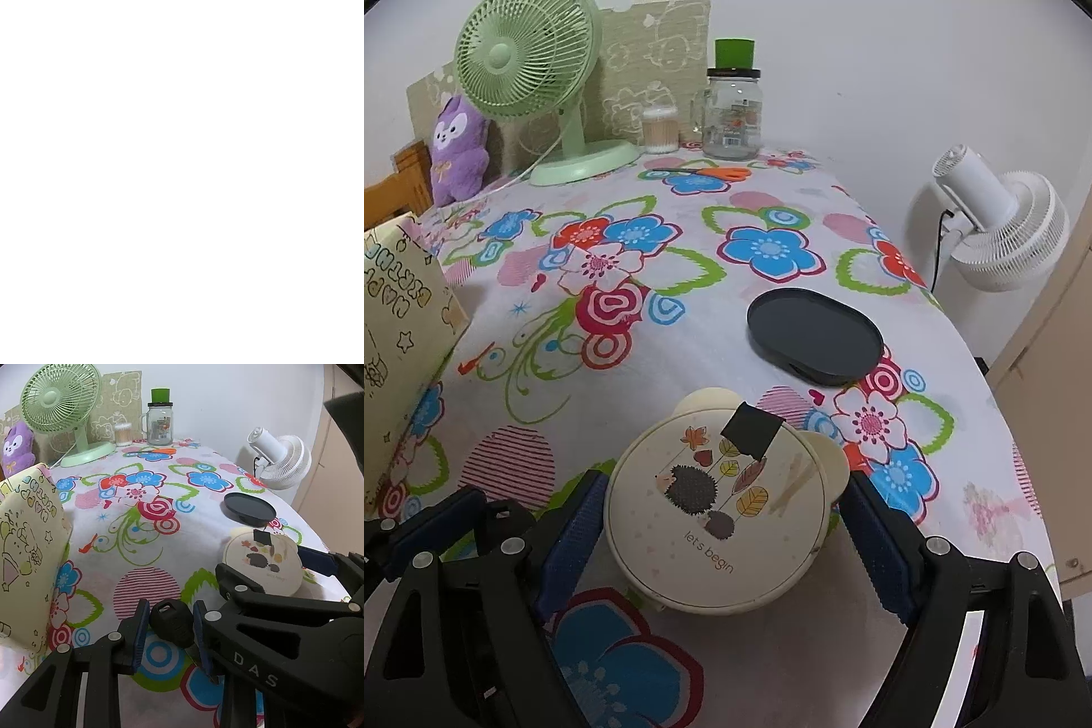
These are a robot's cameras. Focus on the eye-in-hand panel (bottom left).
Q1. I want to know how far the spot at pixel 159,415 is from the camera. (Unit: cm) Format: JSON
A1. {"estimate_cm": 38.2}

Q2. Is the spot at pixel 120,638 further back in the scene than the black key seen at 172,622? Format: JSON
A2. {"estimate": false}

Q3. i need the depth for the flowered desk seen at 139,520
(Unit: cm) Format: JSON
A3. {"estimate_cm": 20.2}

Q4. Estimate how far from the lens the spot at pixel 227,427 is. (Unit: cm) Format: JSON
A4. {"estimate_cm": 59.8}

